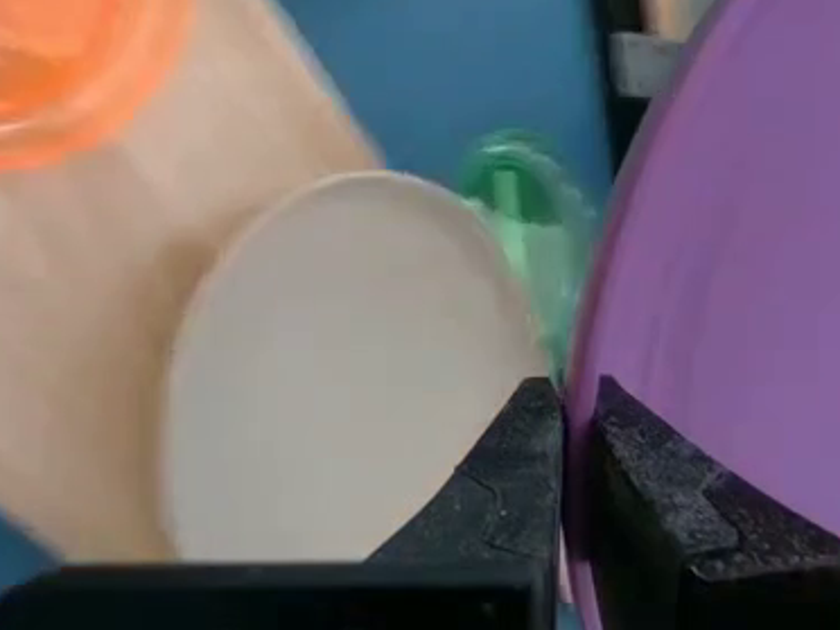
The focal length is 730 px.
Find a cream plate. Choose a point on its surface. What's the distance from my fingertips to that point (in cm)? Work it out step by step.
Where the fingertips would meet: at (568, 421), depth ≈ 11.0 cm
Cream plate: at (348, 364), depth ≈ 31.2 cm
Ahead = object depth − fingertip depth = 31.2 − 11.0 = 20.2 cm
Right of the fingertips ≈ -7.5 cm
Down from the fingertips ≈ 1.1 cm
Distance = √(ahead² + right² + down²) = √(20.2² + (-7.5)² + 1.1²) = 21.6 cm
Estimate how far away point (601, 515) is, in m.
0.082
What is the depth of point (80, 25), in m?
0.231
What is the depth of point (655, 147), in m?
0.098
